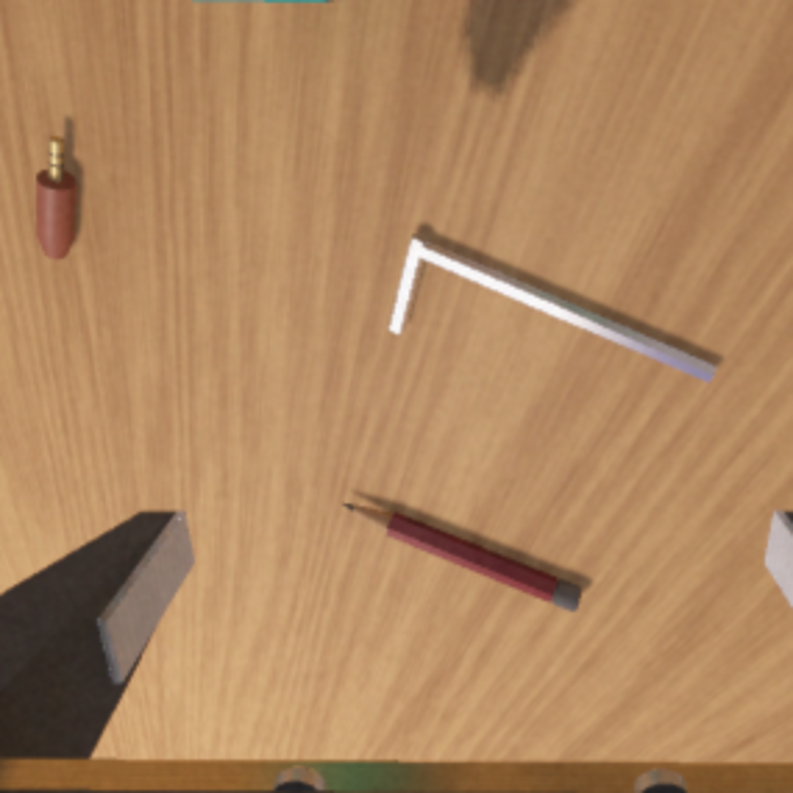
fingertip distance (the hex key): 6.2 cm.
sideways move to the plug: 12.3 cm left.
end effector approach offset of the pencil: 8.1 cm.
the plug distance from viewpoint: 18.3 cm.
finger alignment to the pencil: 0.0 cm left, 7.3 cm down.
